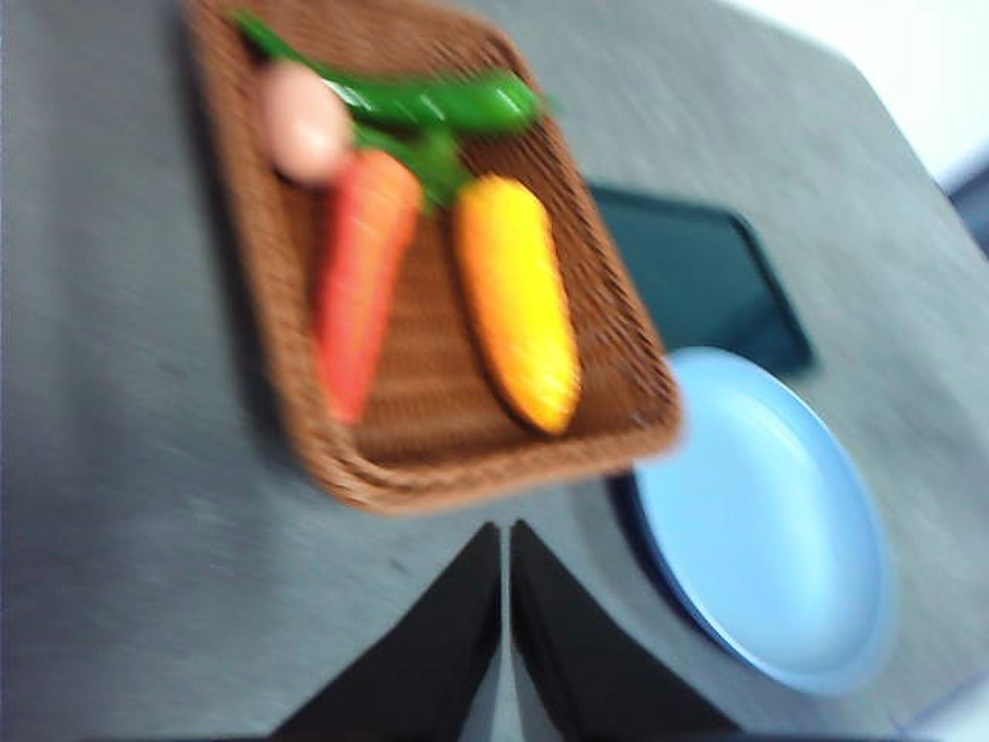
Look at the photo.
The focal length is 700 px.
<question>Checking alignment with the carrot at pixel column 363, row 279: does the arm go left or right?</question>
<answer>That's left.</answer>
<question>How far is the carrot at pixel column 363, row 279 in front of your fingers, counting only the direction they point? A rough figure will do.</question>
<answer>0.20m from the fingertips.</answer>
